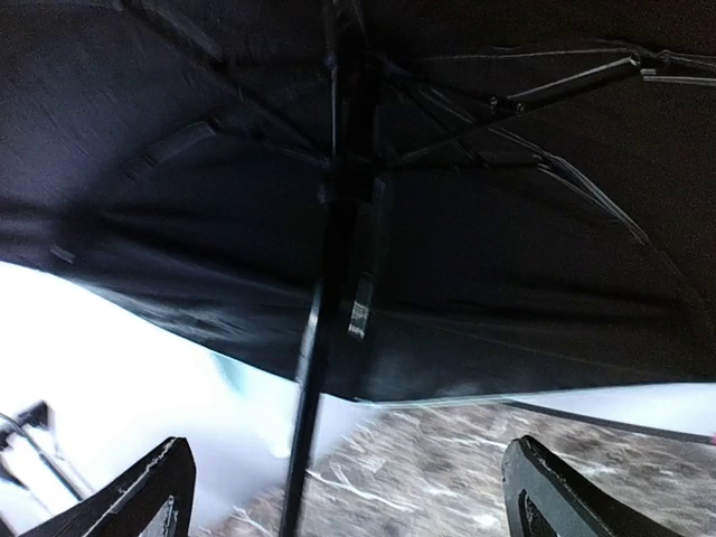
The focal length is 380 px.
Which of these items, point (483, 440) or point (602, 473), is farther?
point (483, 440)

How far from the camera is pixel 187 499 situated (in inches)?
3.54

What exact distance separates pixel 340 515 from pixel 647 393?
54.2 centimetres

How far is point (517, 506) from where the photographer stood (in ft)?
0.277

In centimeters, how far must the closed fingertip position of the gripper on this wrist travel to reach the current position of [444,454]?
62.2

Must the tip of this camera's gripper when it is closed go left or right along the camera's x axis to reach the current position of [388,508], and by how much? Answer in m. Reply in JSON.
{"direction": "right", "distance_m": 0.067}

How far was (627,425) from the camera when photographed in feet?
1.546

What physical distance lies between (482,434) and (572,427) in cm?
16.6

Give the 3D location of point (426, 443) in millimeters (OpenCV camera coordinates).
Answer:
(152, 334, 673)

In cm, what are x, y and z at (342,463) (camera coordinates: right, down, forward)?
(-1.0, 39.1, 70.5)

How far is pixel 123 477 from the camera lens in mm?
68

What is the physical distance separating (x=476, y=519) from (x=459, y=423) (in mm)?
250

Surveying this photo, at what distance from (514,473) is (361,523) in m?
0.566

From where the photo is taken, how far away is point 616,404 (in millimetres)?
499

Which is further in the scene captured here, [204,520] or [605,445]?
[204,520]

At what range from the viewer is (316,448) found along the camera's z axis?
790 mm

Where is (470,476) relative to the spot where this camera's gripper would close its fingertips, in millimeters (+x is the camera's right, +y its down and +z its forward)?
(201, 286, 450)

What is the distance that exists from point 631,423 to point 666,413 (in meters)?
0.066

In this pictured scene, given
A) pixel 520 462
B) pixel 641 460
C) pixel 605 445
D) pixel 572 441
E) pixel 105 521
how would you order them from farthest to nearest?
pixel 572 441, pixel 605 445, pixel 641 460, pixel 520 462, pixel 105 521

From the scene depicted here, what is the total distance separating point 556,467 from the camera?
7.2 cm

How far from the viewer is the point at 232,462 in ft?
2.249

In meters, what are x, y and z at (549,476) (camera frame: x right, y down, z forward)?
(0.047, 0.048, 0.071)

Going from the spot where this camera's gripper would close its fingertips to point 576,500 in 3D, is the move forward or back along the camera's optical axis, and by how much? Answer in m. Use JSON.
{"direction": "back", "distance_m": 0.034}

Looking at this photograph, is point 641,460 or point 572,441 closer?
point 641,460

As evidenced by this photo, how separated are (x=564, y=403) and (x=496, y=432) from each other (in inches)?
5.40

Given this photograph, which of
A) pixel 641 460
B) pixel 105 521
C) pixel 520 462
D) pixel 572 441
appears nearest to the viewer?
pixel 105 521

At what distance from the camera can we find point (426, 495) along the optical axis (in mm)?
542
